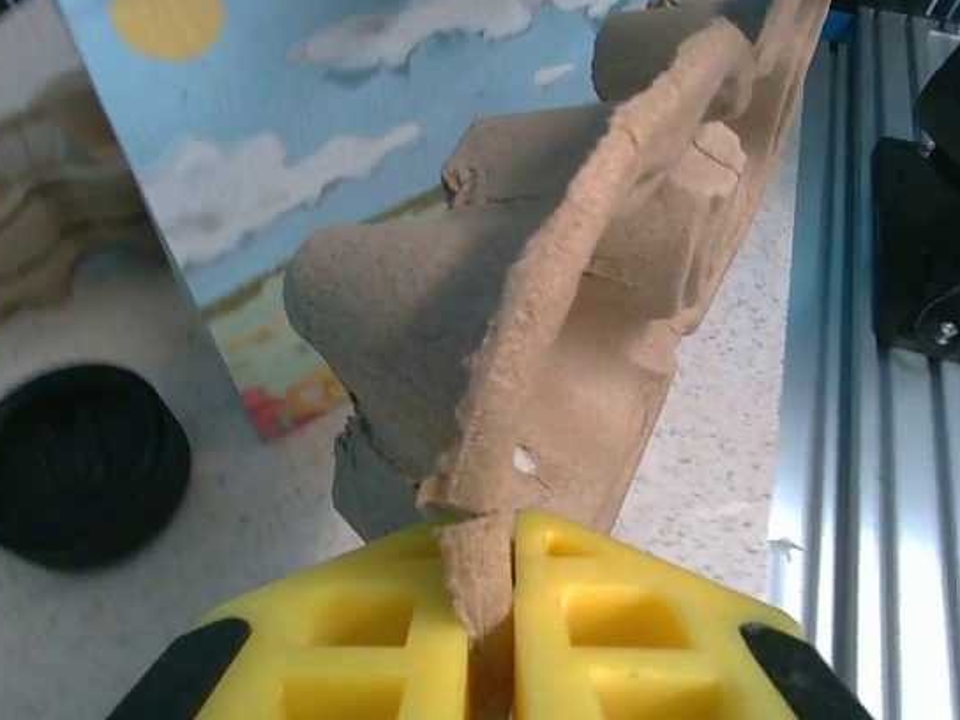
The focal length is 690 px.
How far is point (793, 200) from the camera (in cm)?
49.4
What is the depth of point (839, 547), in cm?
34.2
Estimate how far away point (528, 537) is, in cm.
8.0
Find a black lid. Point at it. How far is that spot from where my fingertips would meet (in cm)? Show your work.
Where the fingertips would meet: pixel (492, 547), depth ≈ 9.3 cm
Black lid: pixel (73, 468), depth ≈ 31.8 cm
Forward = object depth - fingertip depth = 31.8 - 9.3 = 22.5 cm
Right of the fingertips ≈ -19.3 cm
Down from the fingertips ≈ 4.7 cm
Distance = √(forward² + right² + down²) = √(22.5² + (-19.3)² + 4.7²) = 30.0 cm
